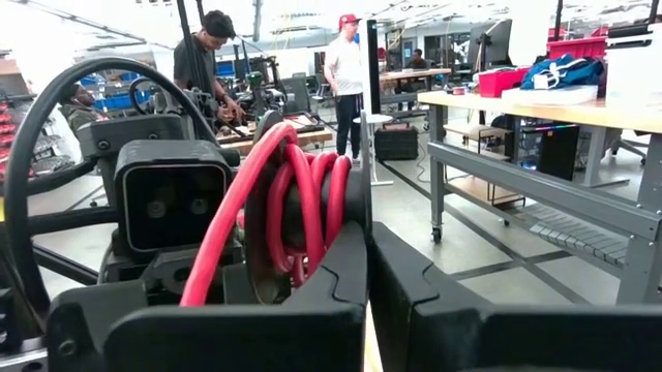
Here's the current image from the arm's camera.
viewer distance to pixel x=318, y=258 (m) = 0.1
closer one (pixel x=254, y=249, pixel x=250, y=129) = pixel x=254, y=249
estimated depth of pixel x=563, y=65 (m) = 1.2
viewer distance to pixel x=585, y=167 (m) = 2.9
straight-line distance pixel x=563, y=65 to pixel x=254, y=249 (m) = 1.5
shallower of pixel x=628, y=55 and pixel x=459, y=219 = pixel x=628, y=55
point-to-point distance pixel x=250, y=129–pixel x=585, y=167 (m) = 2.9
